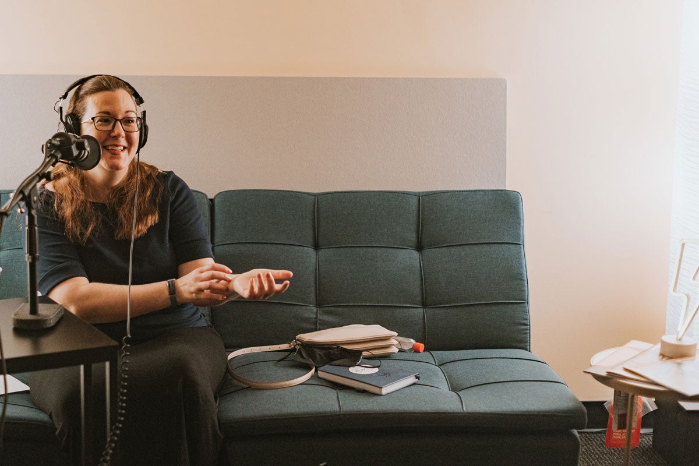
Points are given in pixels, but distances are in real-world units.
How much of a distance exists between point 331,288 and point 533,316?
0.93 m

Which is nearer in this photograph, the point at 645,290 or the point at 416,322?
the point at 416,322

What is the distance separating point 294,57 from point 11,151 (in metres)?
1.12

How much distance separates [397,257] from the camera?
2.14 metres

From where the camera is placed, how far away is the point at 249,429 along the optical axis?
1560 mm

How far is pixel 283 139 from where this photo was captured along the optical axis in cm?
240

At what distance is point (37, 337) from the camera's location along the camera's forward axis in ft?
3.49

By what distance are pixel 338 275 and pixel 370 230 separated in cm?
19

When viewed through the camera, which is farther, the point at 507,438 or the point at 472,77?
the point at 472,77

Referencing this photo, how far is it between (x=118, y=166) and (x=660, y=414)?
202 centimetres

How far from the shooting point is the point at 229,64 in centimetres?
238

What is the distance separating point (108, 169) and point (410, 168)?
1.15 meters

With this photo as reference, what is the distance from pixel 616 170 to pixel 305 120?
50.0 inches

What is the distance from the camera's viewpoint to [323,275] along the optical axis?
212 cm

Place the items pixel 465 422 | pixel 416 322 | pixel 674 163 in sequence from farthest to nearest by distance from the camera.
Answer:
pixel 674 163
pixel 416 322
pixel 465 422

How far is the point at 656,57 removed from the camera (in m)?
2.45

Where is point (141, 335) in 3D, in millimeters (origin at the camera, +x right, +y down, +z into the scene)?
(-583, 286, 1715)

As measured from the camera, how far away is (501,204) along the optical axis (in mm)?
2168

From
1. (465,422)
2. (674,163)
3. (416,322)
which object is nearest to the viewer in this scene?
(465,422)

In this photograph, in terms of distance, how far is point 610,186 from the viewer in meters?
2.48

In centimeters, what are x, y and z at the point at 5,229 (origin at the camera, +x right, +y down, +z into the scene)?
(-116, -1, 206)

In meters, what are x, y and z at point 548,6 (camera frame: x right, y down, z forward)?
(0.78, -0.90, 2.42)

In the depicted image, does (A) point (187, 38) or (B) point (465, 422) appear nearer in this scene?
(B) point (465, 422)
